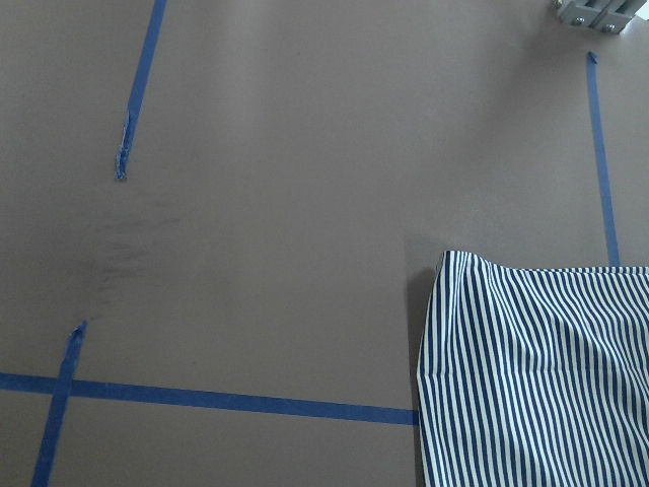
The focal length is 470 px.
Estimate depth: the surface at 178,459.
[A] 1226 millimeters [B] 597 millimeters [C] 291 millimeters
[C]
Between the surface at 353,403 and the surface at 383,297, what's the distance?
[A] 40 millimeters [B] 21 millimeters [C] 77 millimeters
[C]
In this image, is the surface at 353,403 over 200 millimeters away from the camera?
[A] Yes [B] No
[A]
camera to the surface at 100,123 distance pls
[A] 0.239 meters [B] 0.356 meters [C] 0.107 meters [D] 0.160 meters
[B]
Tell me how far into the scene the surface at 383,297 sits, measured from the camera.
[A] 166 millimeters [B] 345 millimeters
[B]
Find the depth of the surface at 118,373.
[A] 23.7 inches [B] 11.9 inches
[B]
